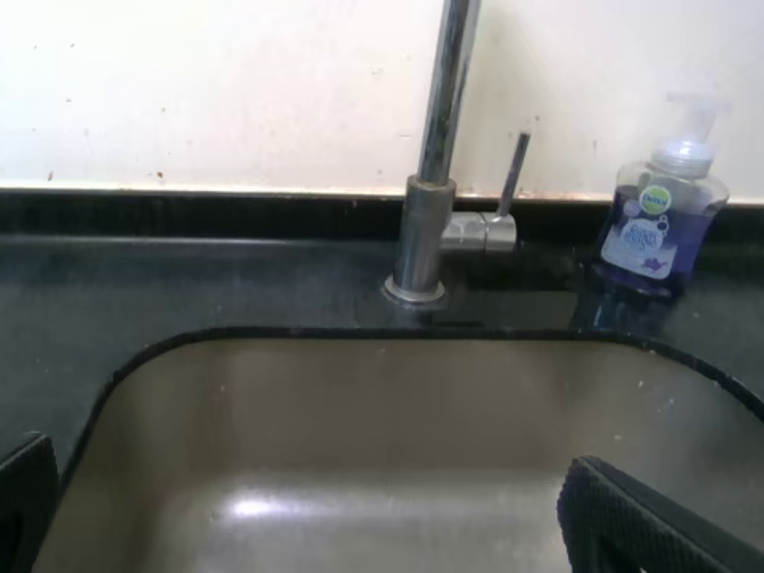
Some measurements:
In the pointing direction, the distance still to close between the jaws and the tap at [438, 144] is 30.4 centimeters.
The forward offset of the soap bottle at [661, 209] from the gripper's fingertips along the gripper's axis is 33.0 centimeters.
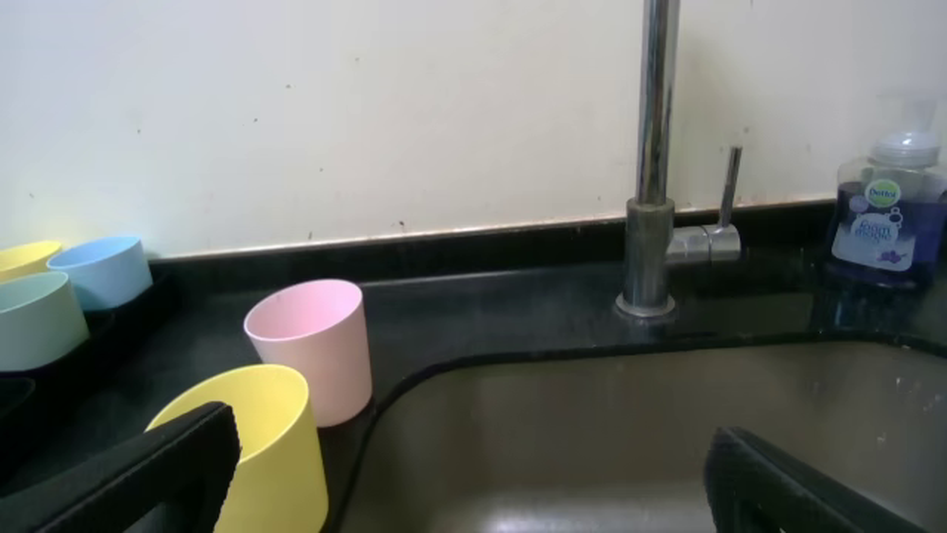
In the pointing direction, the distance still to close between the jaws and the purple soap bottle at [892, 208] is 29.8 centimeters.
